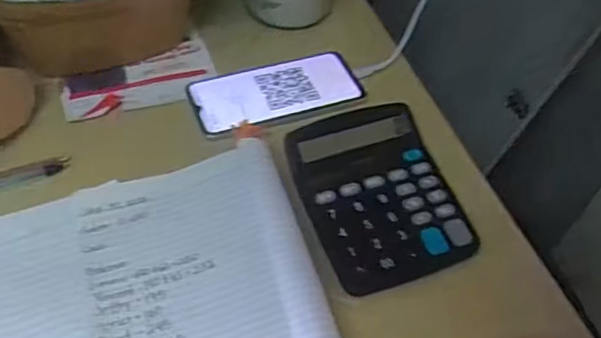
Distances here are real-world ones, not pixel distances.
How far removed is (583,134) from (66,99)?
2.972ft

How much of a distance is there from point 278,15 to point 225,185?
0.228 meters

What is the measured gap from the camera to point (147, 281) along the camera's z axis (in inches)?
16.91

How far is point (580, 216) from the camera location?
108.9 centimetres

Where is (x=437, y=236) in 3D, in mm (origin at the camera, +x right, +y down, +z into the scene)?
(103, 51, 454)

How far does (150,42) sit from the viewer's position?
57.9 cm

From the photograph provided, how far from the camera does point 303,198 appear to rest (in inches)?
18.47

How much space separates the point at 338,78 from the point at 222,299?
255 mm

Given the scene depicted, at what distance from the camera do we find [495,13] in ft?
3.263

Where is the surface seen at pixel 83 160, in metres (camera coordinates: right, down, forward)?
(-0.185, -0.007, 0.513)

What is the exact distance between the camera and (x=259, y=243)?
0.429 meters

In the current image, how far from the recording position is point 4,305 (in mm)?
417

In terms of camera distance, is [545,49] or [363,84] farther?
[545,49]

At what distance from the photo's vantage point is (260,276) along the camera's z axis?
0.416m

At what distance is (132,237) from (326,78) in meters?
0.239

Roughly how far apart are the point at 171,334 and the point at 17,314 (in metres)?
0.109

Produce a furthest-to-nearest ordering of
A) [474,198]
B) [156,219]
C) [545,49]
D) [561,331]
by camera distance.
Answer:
[545,49], [474,198], [156,219], [561,331]

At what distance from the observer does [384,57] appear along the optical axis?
597 mm

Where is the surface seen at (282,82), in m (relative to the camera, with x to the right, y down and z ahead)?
(-0.017, -0.081, 0.568)

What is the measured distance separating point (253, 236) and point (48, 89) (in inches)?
10.42

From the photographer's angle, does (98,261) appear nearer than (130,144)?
Yes

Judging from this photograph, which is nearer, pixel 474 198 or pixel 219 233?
pixel 219 233

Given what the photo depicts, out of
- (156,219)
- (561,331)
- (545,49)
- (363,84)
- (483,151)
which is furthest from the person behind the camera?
(483,151)
